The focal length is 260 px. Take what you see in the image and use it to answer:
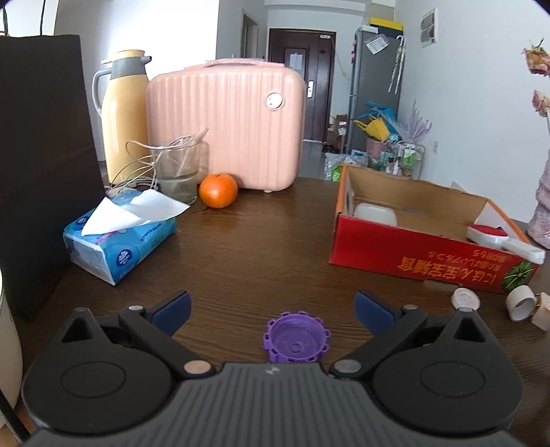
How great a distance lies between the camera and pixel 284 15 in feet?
11.038

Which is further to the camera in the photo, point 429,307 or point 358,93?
point 358,93

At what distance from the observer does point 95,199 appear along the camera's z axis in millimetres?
336

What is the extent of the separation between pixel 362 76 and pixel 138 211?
294.5 cm

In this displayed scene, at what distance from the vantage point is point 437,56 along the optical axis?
1346 mm

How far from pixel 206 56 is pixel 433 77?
7.051ft

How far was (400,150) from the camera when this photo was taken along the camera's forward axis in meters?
1.747

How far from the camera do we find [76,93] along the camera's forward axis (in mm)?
257

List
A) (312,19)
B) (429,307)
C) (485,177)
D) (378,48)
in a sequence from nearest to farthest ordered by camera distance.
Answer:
(429,307) < (485,177) < (378,48) < (312,19)

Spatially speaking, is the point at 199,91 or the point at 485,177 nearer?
the point at 199,91

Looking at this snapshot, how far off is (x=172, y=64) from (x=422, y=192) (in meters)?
2.836

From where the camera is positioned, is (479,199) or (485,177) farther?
(485,177)

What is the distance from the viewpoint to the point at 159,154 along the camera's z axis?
0.394 m

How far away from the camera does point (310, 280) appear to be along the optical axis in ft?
0.953

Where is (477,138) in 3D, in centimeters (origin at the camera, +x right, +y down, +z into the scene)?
(110.7, -49.6, 100.5)

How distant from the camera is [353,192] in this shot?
19.15 inches

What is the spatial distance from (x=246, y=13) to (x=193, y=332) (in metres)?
3.847

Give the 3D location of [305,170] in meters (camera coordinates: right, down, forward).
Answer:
(0.400, -0.738, 3.136)

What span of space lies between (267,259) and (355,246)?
0.109 m

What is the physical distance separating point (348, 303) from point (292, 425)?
0.237 metres

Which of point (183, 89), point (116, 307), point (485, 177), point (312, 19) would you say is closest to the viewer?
point (116, 307)

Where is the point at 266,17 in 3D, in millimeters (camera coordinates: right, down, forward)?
(-130, -3749, 3408)

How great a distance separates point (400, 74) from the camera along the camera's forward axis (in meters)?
2.259
